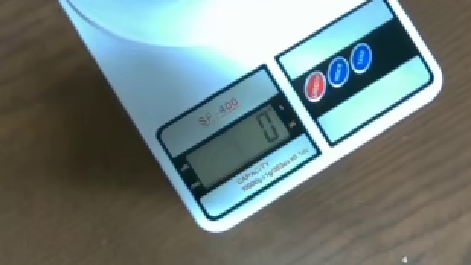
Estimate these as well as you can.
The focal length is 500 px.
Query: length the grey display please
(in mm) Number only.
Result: 51
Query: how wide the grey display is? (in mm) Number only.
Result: 19
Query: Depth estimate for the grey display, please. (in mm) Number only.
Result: 255
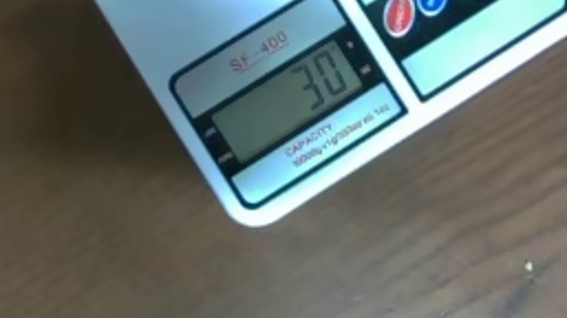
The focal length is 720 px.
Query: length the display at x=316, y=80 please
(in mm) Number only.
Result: 52
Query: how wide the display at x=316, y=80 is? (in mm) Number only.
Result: 20
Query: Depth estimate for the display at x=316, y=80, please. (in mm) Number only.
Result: 255
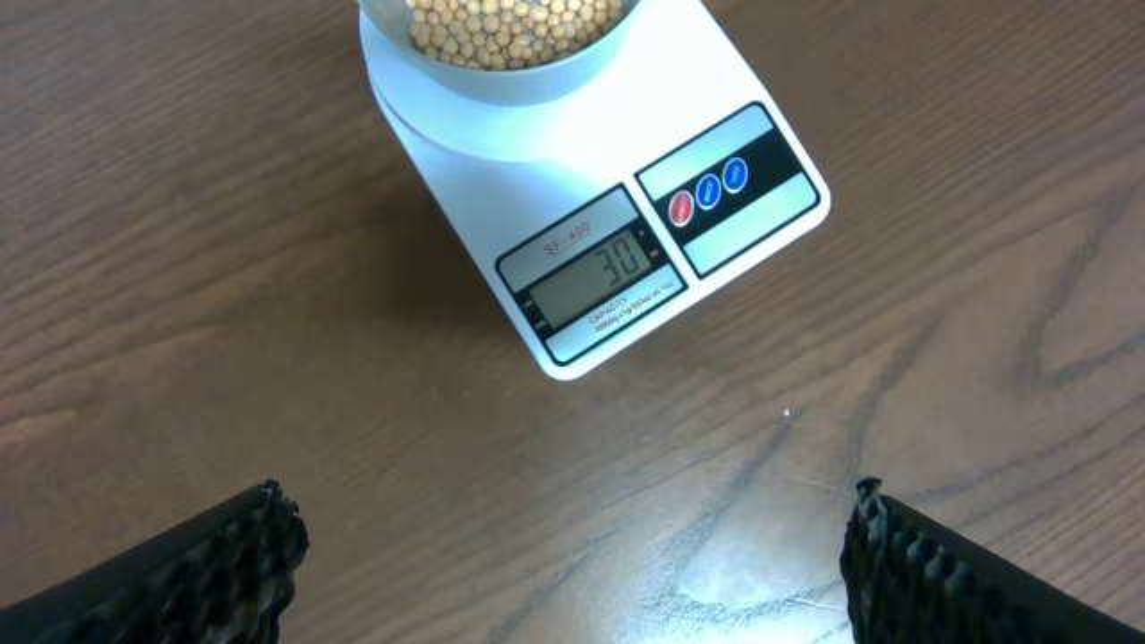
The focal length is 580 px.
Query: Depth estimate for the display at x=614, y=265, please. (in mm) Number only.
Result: 255
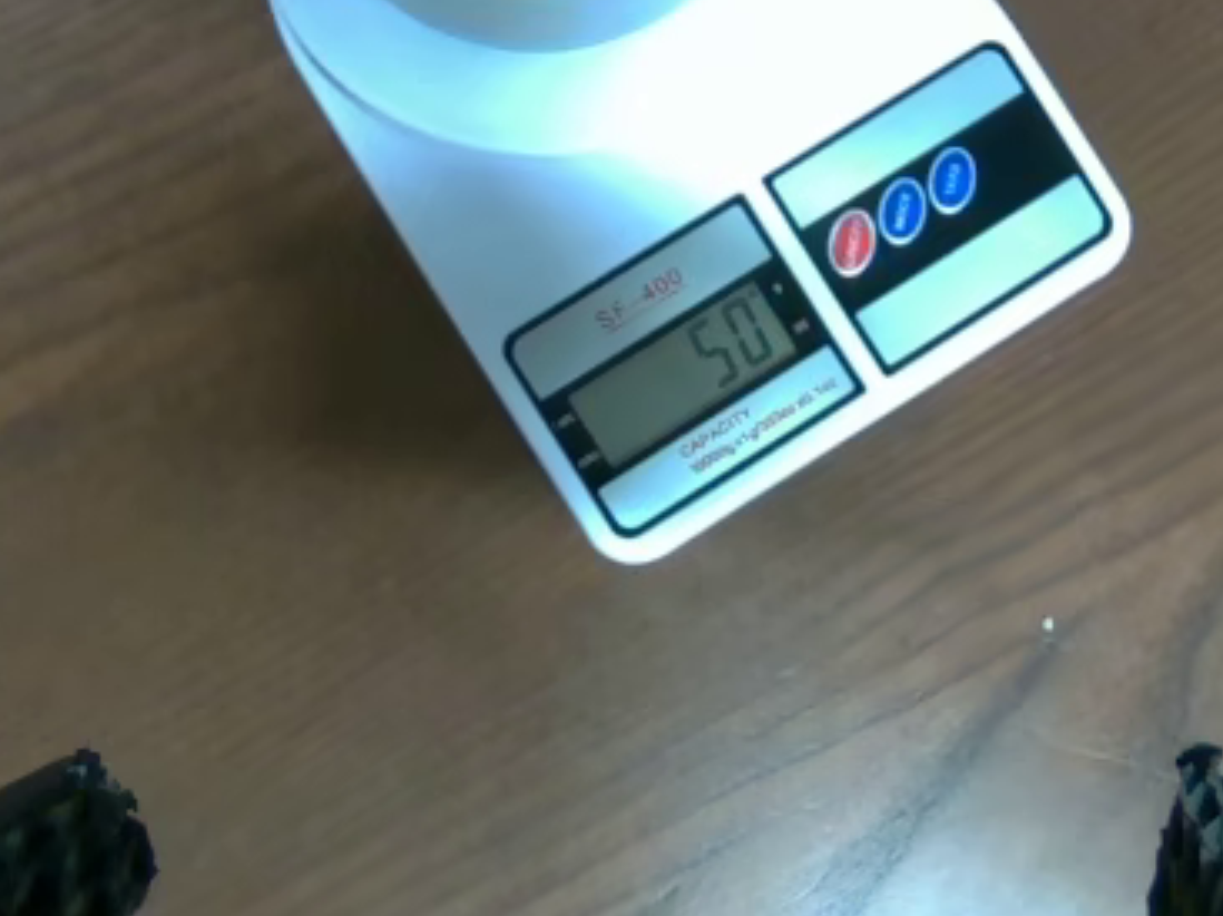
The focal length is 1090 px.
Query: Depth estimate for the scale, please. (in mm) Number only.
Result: 256
